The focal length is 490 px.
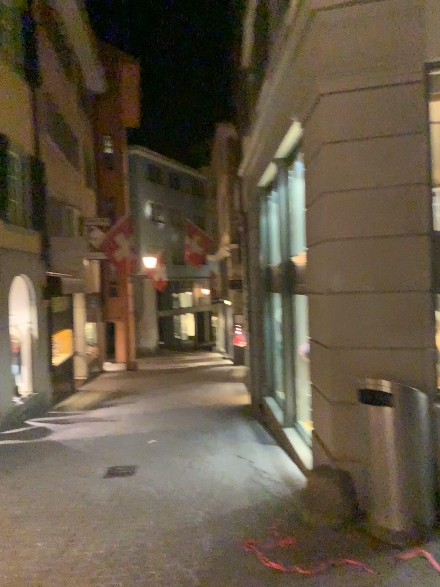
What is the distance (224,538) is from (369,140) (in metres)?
3.46

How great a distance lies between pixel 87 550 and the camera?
3830mm

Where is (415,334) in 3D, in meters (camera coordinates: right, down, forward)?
(1.62, 0.39, 4.03)

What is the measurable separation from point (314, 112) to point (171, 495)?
12.9 feet

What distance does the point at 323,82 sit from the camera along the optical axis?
4215 millimetres

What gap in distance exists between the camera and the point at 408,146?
4.00 meters

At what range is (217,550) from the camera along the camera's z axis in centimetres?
368

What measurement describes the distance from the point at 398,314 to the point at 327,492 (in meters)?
1.58

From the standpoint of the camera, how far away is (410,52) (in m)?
3.94

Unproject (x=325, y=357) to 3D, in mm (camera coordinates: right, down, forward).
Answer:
(959, 636, 4391)

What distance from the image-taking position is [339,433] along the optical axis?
4270 mm

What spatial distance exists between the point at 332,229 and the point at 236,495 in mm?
2746

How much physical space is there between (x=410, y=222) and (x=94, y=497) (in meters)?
4.04

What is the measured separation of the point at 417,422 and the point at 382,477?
1.58ft

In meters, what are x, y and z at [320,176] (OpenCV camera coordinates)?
(0.89, -0.96, 4.24)

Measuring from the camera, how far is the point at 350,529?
3.83 m

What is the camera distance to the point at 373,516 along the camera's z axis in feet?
12.1

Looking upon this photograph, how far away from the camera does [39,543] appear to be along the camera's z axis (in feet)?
13.1
